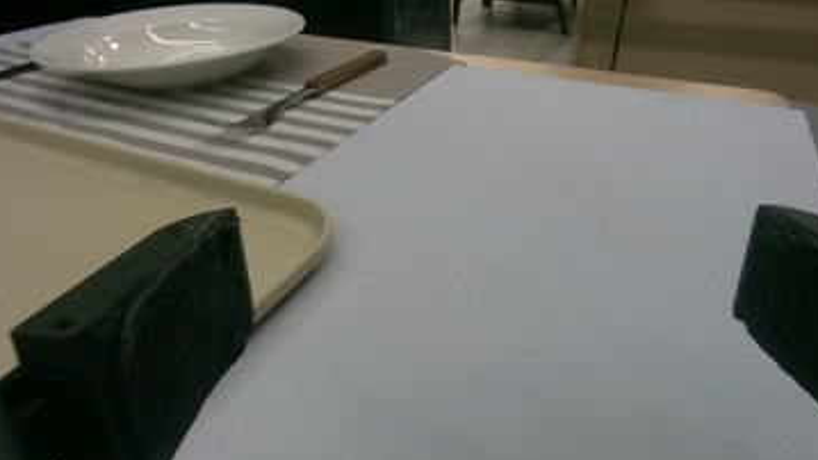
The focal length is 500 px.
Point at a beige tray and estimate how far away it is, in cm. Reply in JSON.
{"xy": [112, 210], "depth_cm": 25.7}
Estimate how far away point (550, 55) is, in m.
2.837
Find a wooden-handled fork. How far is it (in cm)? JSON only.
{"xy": [311, 85], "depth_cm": 39.5}
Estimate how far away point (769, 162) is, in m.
0.300
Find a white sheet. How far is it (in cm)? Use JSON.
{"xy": [568, 258], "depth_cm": 22.8}
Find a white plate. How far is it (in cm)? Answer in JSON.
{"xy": [169, 37], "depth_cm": 48.3}
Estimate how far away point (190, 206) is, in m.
0.260
